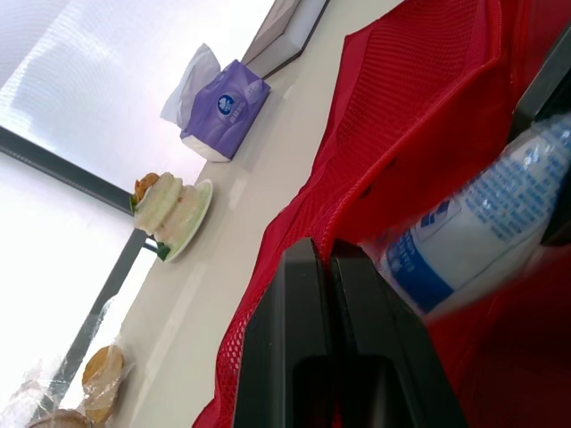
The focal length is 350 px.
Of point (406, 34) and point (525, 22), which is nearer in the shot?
point (525, 22)

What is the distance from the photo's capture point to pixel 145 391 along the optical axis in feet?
1.04

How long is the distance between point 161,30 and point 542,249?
2.712ft

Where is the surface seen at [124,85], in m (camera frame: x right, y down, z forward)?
(-0.332, -0.263, 0.709)

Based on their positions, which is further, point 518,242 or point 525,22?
point 525,22

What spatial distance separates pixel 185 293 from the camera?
1.195 ft

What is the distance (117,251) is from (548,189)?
718 millimetres

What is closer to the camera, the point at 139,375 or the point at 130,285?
the point at 139,375

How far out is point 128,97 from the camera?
2.340 feet

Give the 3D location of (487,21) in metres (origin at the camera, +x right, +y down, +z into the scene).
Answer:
(0.089, -0.086, 0.155)

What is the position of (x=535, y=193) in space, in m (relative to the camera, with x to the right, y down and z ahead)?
(0.057, -0.005, 0.081)

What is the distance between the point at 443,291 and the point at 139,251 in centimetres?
68.7

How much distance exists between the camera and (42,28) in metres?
0.65

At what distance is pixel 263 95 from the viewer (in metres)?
0.48

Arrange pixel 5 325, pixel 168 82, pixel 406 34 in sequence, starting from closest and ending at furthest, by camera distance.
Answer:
pixel 406 34 → pixel 5 325 → pixel 168 82

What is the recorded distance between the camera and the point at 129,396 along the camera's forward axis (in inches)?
13.38

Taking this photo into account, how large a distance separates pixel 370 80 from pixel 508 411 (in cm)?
18.1

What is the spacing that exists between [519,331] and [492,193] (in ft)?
0.17

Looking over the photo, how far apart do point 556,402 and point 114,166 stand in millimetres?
750

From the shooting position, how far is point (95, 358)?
14.52 inches

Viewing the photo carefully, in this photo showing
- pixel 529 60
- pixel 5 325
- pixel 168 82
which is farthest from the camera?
pixel 168 82

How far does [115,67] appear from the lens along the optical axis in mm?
701

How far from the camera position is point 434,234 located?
9.4 cm
